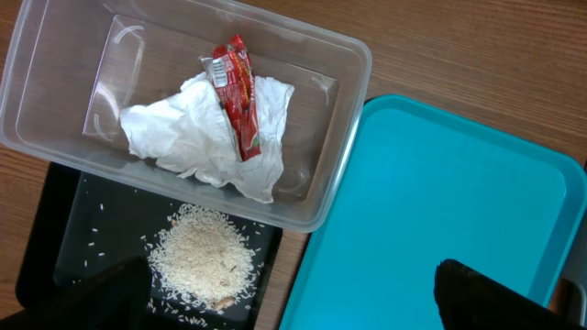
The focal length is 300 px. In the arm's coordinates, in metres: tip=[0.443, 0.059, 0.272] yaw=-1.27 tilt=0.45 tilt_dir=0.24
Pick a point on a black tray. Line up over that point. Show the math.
Black tray: pixel (88, 202)
Going straight down, the gripper lands at: (286, 190)
Gap right in the image ≈ -0.246 m
Gap up in the image ≈ -0.017 m
Image right, in the arm's axes = (cos(yaw), sin(yaw)) = (cos(-1.27), sin(-1.27)) = (0.296, -0.955)
Image up, in the arm's axes = (-sin(yaw), cos(yaw)) = (0.955, 0.296)
Move = gap right · image right + gap up · image up = -0.246 · (0.296, -0.955) + (-0.017) · (0.955, 0.296) = (-0.089, 0.230) m
Target = tip + move = (0.443, 0.059) + (-0.089, 0.230) = (0.354, 0.289) m
Length of the move = √((-0.089)² + 0.230²) = 0.247 m
Lined up already (within 0.02 m)? 0.247 ≥ 0.02, so no
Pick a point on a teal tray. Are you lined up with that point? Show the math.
Teal tray: pixel (459, 192)
Going straight down, the gripper lands at: (286, 190)
Gap right in the image ≈ 0.218 m
Gap up in the image ≈ 0.000 m
Image right, in the arm's axes = (cos(yaw), sin(yaw)) = (cos(-1.27), sin(-1.27)) = (0.296, -0.955)
Image up, in the arm's axes = (-sin(yaw), cos(yaw)) = (0.955, 0.296)
Move = gap right · image right + gap up · image up = 0.218 · (0.296, -0.955) + 0.000 · (0.955, 0.296) = (0.065, -0.208) m
Target = tip + move = (0.443, 0.059) + (0.065, -0.208) = (0.508, -0.149) m
Length of the move = √(0.065² + (-0.208)²) = 0.218 m
Lined up (within 0.02 m)? 0.218 ≥ 0.02, so no
